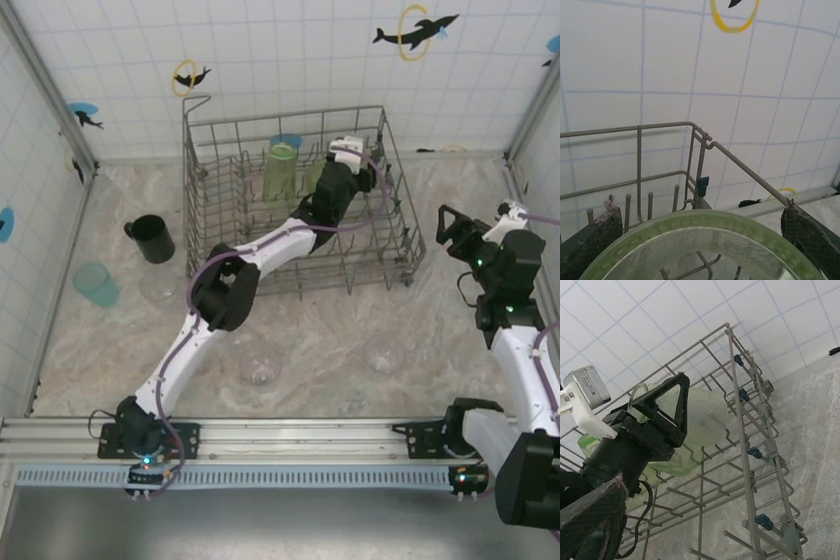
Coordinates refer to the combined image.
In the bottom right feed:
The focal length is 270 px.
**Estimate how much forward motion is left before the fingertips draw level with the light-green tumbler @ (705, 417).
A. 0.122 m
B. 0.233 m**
B.

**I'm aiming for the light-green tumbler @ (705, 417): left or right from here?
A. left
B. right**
A.

